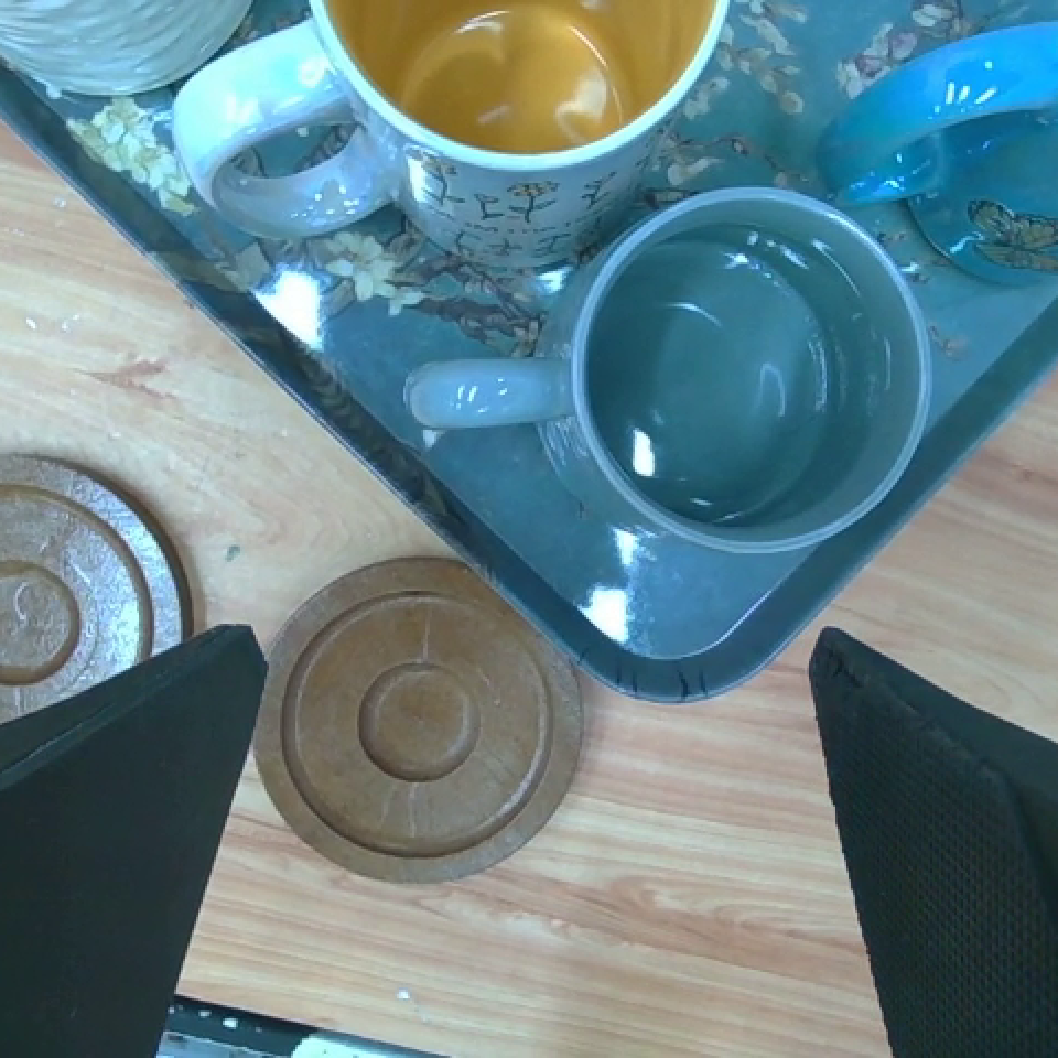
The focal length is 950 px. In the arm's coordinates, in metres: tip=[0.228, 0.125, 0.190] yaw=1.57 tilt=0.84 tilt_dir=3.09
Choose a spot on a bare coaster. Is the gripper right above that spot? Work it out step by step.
Bare coaster: at (9, 594)
Going straight down, the gripper lands at: (514, 570)
Offset right in the picture ≈ -0.163 m
Offset up in the picture ≈ -0.008 m
Picture right, in the arm's axes = (cos(yaw), sin(yaw)) = (cos(1.57), sin(1.57)) = (0.001, 1.000)
Picture up, in the arm's axes = (-sin(yaw), cos(yaw)) = (-1.000, 0.001)
Move = offset right * picture right + offset up * picture up = -0.163 * (0.001, 1.000) + (-0.008) * (-1.000, 0.001) = (0.008, -0.163) m
Goal = tip + move = (0.228, 0.125) + (0.008, -0.163) = (0.236, -0.038) m
Distance to move = sqrt(0.008^2 + (-0.163)^2) = 0.163 m
Lined up (within 0.02 m)? 0.163 >= 0.02, so no
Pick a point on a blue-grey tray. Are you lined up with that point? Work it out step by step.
Blue-grey tray: at (347, 307)
Going straight down, the gripper lands at: (514, 570)
Offset right in the picture ≈ -0.055 m
Offset up in the picture ≈ 0.085 m
Picture right, in the arm's axes = (cos(yaw), sin(yaw)) = (cos(1.57), sin(1.57)) = (0.001, 1.000)
Picture up, in the arm's axes = (-sin(yaw), cos(yaw)) = (-1.000, 0.001)
Move = offset right * picture right + offset up * picture up = -0.055 * (0.001, 1.000) + 0.085 * (-1.000, 0.001) = (-0.085, -0.055) m
Goal = tip + move = (0.228, 0.125) + (-0.085, -0.055) = (0.143, 0.070) m
Distance to move = sqrt((-0.085)^2 + (-0.055)^2) = 0.101 m
Lined up (within 0.02 m)? 0.101 >= 0.02, so no
